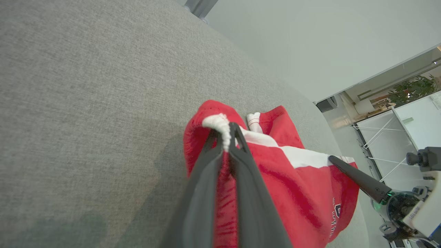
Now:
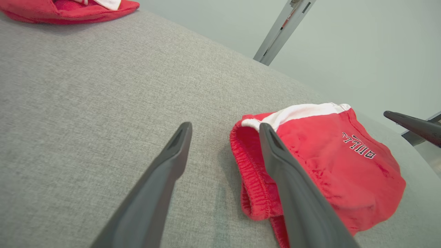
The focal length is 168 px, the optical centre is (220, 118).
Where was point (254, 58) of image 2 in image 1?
[186, 4]
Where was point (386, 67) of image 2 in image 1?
[319, 40]
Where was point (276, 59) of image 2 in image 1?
[214, 9]
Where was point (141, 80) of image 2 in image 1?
out of view
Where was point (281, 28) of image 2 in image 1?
out of view
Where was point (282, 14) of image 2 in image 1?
out of view
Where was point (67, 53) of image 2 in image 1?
out of view
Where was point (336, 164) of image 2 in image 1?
hidden
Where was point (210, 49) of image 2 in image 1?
out of view
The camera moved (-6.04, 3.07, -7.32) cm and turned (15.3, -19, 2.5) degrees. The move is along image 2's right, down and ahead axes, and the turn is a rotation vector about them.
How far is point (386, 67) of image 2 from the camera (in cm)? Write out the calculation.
In image 1: (319, 40)
Lens distortion: too large to triangulate
Estimated depth: about 66.9 cm
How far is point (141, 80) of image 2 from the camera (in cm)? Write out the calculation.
In image 1: out of view, so can't triangulate
Estimated depth: about 19.5 cm
